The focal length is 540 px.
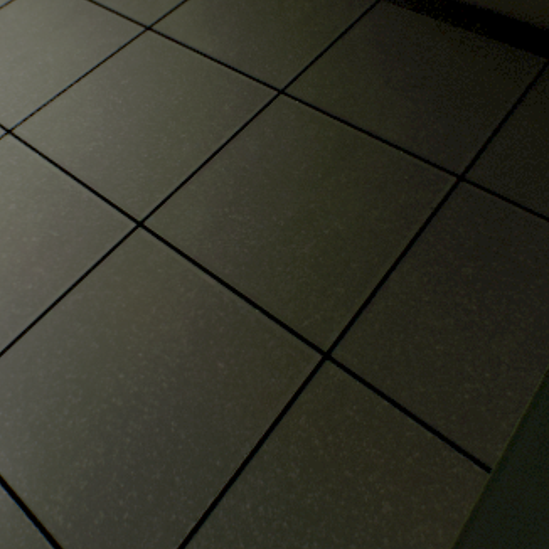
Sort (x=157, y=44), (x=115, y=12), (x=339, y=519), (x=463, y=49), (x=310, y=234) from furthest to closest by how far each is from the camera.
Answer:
(x=115, y=12) > (x=157, y=44) > (x=463, y=49) > (x=310, y=234) > (x=339, y=519)

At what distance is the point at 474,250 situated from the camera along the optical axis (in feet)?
3.51

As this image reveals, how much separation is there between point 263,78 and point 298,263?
572 mm

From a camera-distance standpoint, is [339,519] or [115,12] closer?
[339,519]

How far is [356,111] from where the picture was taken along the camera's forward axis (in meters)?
1.28

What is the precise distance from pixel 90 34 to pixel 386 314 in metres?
1.20

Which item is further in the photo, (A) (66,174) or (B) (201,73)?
(B) (201,73)

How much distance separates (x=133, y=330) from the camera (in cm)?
106

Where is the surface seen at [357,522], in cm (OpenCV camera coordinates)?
(13, 37, 87)

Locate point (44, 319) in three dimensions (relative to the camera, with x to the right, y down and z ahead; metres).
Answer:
(-0.46, 0.08, 1.09)

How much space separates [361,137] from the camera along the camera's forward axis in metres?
1.24

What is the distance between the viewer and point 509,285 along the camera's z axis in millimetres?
1027

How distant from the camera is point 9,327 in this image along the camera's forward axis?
1.09 meters

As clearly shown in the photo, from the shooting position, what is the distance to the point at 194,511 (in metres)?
0.90

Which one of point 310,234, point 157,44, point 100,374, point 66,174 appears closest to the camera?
point 100,374

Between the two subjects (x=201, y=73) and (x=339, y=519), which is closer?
(x=339, y=519)

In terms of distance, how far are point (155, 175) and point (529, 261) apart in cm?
82

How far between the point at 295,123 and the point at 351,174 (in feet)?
0.68

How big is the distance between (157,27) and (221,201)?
692 millimetres

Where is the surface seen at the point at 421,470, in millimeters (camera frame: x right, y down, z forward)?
(234, 306, 891)

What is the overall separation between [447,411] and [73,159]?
100 cm

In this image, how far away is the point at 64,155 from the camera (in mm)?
1301

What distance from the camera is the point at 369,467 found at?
0.90 m
